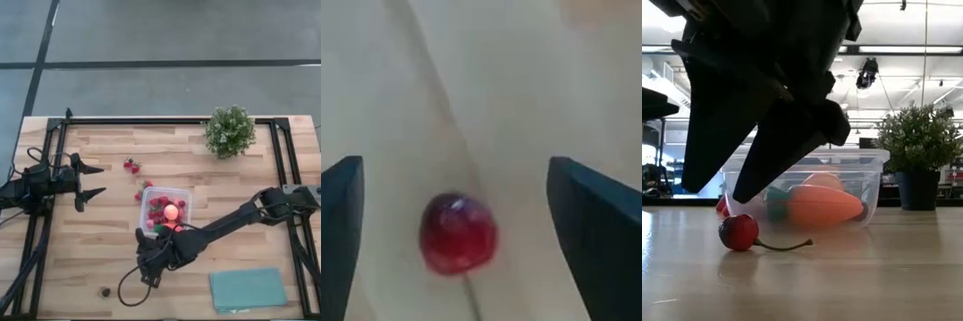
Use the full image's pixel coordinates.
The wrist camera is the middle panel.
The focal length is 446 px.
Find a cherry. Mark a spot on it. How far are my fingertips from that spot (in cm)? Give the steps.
Where the fingertips would meet: at (468, 176), depth ~ 10.9 cm
Cherry: at (458, 234), depth ~ 11.9 cm
Ahead = object depth - fingertip depth = 11.9 - 10.9 = 1.0 cm
Right of the fingertips ~ -0.2 cm
Down from the fingertips ~ 1.7 cm
Total distance = sqrt(ahead**2 + right**2 + down**2) = sqrt(1.0**2 + (-0.2)**2 + 1.7**2) = 2.0 cm
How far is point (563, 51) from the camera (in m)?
0.138
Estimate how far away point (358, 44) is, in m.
0.145
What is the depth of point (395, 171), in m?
0.140
